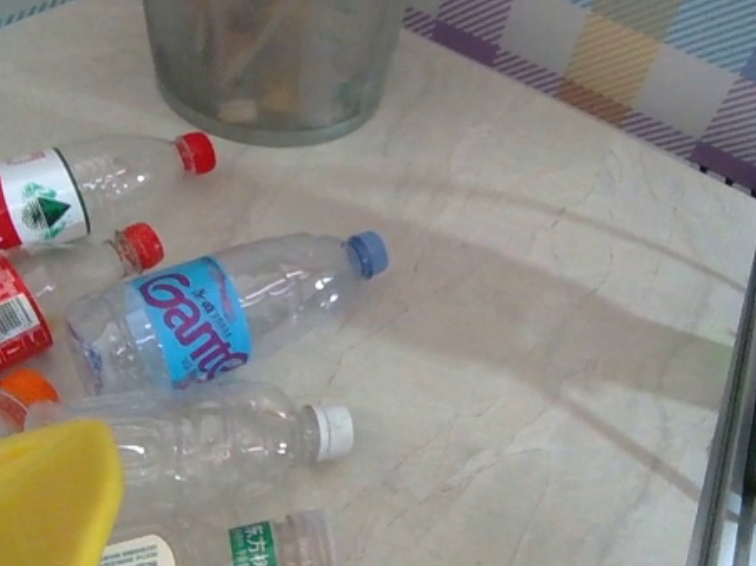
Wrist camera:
If the photo were cut vertically halfway between the green label at (248, 540) and the white label at (41, 191), would the white label at (41, 191) be on the left or right piece?
A: left
B: right
A: left
If x increases rightward in the image, is the image x of the white label at (41, 191) minus the image x of the green label at (248, 540) negative or positive?
A: positive
B: negative
B: negative
